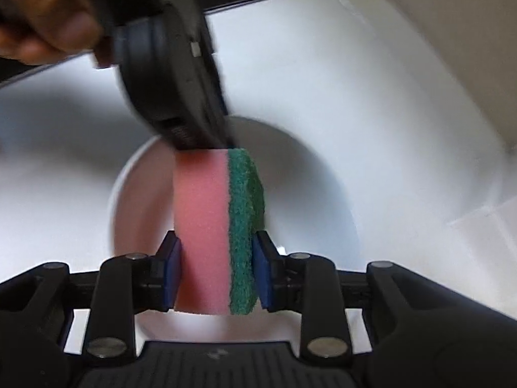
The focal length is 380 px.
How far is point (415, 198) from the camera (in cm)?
37.7
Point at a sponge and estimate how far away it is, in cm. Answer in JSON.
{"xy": [218, 187], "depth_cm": 14.0}
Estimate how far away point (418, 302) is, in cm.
7.2
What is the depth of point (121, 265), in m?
0.092
